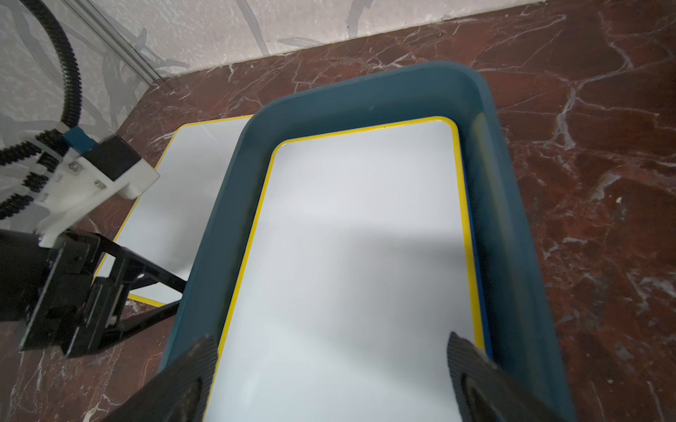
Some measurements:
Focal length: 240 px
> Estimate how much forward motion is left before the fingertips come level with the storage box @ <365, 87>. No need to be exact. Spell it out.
nine inches
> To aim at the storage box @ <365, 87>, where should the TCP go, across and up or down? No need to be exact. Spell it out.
right one inch, up three inches
